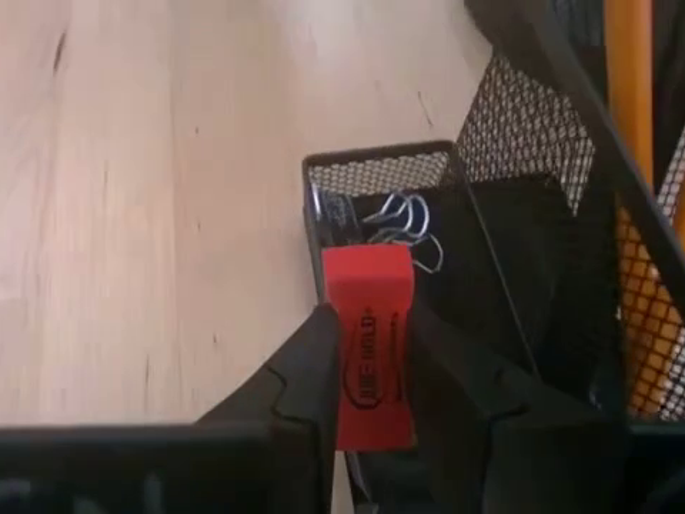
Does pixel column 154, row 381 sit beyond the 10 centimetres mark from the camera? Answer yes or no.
Yes.

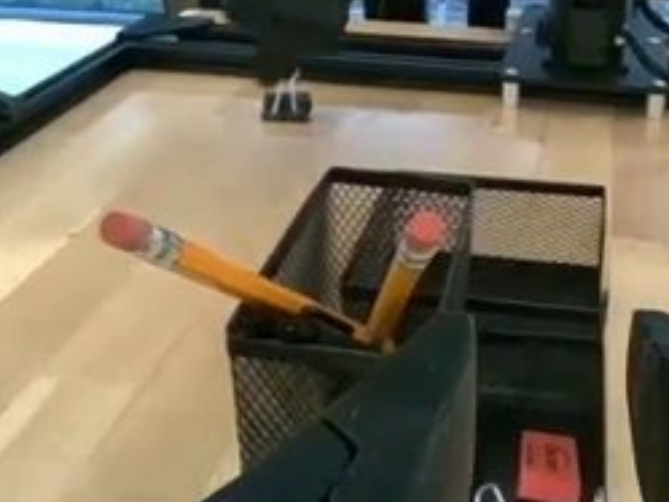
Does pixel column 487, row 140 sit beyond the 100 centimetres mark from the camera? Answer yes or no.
No.

